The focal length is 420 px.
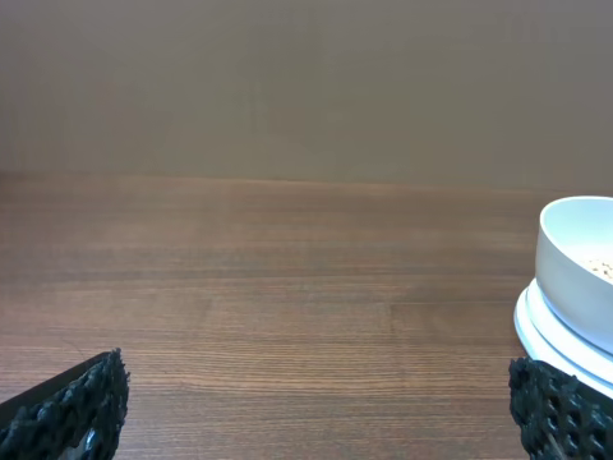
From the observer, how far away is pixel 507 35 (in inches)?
20.28

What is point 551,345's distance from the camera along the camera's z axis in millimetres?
297

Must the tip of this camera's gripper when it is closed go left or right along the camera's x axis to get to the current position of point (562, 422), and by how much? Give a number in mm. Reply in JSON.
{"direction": "right", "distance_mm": 45}

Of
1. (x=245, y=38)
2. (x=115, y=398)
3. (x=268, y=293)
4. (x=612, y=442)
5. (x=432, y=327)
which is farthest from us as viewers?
(x=245, y=38)

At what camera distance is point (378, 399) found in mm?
288

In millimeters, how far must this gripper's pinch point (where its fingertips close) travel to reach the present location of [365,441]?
196

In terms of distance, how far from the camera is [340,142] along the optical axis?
59.0 centimetres

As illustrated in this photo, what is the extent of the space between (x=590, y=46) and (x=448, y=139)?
0.696 ft

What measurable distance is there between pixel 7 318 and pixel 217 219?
227 mm

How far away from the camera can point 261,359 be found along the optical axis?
31.8 centimetres

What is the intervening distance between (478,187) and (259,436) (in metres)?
0.50

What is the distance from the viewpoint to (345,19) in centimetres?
51.1

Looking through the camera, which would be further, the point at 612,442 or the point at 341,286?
the point at 341,286

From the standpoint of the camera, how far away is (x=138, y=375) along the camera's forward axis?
0.30 metres

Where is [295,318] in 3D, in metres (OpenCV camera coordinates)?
(-0.009, 0.076, 0.358)

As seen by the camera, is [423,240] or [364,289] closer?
[364,289]

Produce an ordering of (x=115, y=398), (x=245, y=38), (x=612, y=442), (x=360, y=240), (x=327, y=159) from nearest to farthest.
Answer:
1. (x=612, y=442)
2. (x=115, y=398)
3. (x=360, y=240)
4. (x=245, y=38)
5. (x=327, y=159)

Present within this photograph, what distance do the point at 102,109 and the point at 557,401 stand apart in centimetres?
62.0

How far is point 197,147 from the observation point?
0.60m

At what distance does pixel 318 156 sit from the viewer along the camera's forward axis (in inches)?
23.65

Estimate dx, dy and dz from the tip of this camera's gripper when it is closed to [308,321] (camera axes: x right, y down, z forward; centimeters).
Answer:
(-0.2, 4.4, 26.1)

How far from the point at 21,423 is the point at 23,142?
0.65 m

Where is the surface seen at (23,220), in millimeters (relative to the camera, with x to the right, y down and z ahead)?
(-325, -11, 493)

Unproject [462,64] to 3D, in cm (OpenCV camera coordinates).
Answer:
(20.7, -21.8, 53.4)

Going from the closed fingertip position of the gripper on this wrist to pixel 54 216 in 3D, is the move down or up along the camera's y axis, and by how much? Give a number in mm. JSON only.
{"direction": "up", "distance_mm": 50}

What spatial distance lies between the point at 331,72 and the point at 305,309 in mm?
330

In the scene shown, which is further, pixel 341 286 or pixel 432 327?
pixel 341 286
